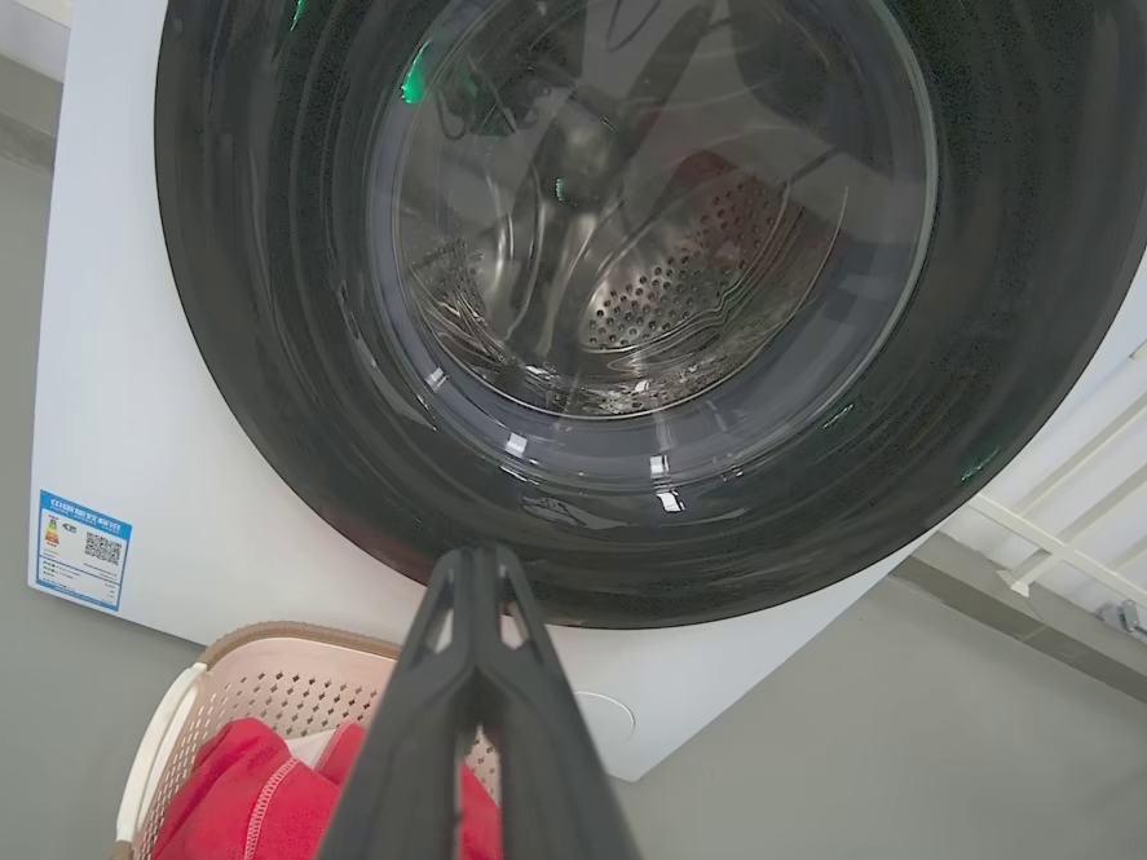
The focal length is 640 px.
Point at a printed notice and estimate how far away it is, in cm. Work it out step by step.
Location: (78, 534)
Edge pixels: (36, 536), (124, 565)
Apparent size = √((124 - 36)² + (565 - 536)²) = 93 px
Actual size ≈ 6.6 cm
Distance = focal length · actual size / apparent size = 640 · 6.6 / 93 = 45.4 cm
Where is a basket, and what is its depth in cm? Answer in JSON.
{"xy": [296, 677], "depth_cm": 44.6}
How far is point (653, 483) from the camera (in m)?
0.404
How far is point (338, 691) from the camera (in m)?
0.454
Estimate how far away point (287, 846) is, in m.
0.318
